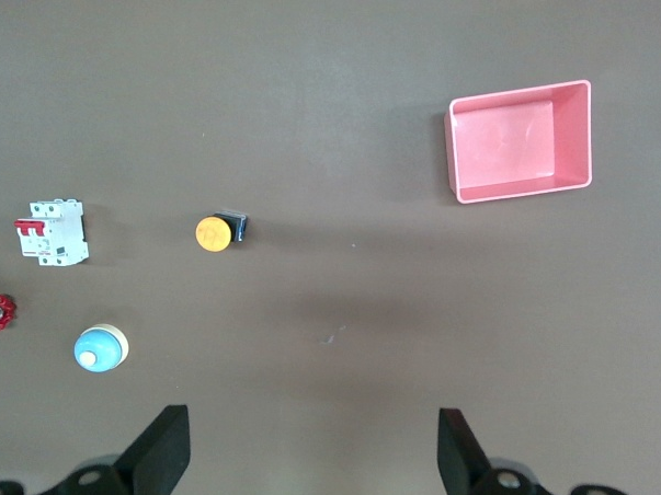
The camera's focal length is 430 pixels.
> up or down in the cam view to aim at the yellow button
Up in the wrist-cam view.
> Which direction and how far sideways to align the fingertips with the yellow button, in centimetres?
Maybe 13 centimeters to the left.
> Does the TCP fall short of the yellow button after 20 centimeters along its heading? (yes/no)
yes
